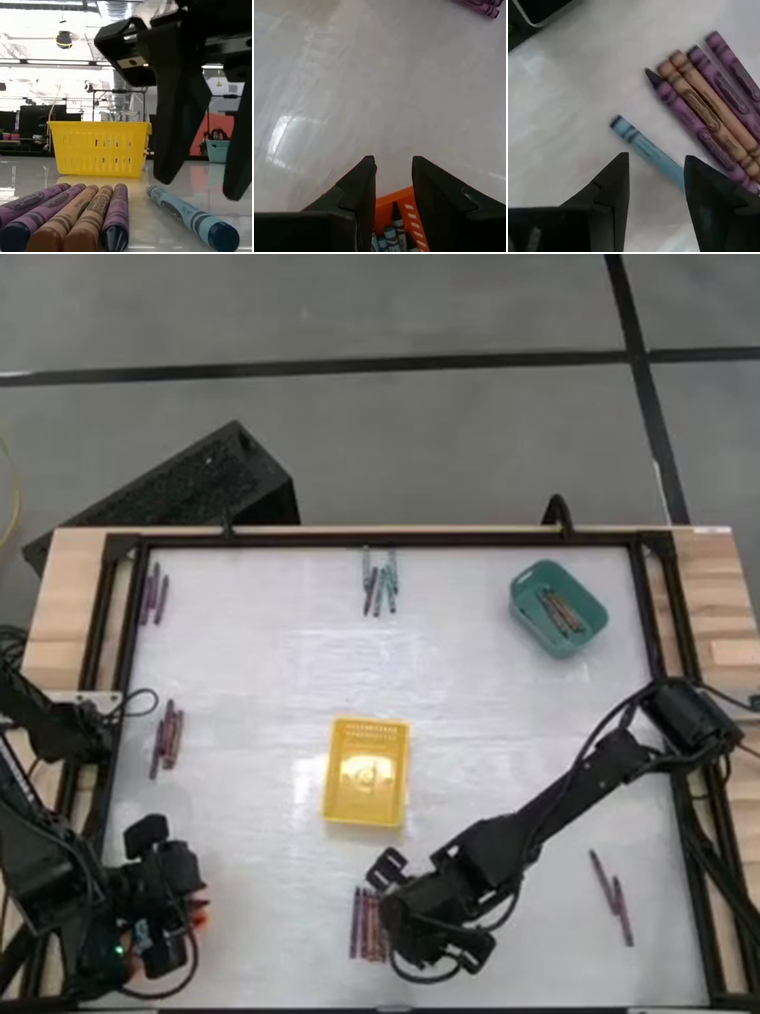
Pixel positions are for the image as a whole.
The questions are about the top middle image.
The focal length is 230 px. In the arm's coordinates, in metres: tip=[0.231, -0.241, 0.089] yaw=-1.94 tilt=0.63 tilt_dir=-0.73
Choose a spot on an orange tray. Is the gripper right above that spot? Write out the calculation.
Orange tray: pixel (399, 223)
Going straight down, the gripper lands at: (363, 173)
Error right in the picture ≈ 0.025 m
Error up in the picture ≈ -0.035 m
Picture right, in the arm's axes = (cos(yaw), sin(yaw)) = (cos(-1.94), sin(-1.94)) = (-0.361, -0.933)
Picture up, in the arm's axes = (-sin(yaw), cos(yaw)) = (0.933, -0.361)
Move = error right × picture right + error up × picture up = 0.025 × (-0.361, -0.933) + (-0.035) × (0.933, -0.361) = (-0.042, -0.011) m
Target = tip + move = (0.231, -0.241) + (-0.042, -0.011) = (0.189, -0.252) m
Length of the move = √((-0.042)² + (-0.011)²) = 0.043 m
Lined up (within 0.02 m)? 0.043 ≥ 0.02, so no
